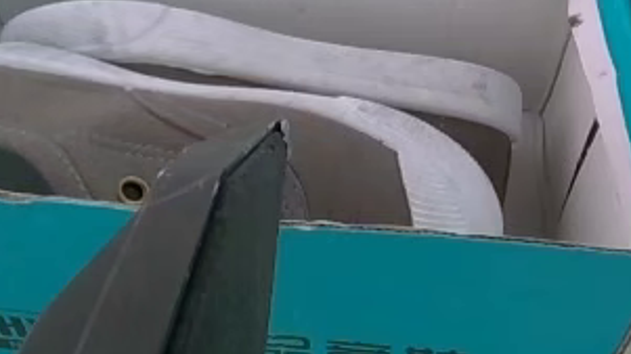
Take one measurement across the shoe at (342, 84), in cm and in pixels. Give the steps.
Real size ≈ 13.8 cm
Endpoints: (74, 1), (518, 139)
Size in the image = sqrt((518 - 74)^2 + (139 - 1)^2) = 465 px
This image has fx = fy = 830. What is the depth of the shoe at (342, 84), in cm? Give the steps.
Depth = focal length * real size / size in the image = 830 * 13.8 / 465 = 24.6 cm
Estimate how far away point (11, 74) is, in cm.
21.3
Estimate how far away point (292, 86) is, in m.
0.23
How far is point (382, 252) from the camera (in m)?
0.18
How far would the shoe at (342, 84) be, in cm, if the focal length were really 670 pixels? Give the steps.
Depth = focal length * real size / size in the image = 670 * 13.8 / 465 = 19.9 cm
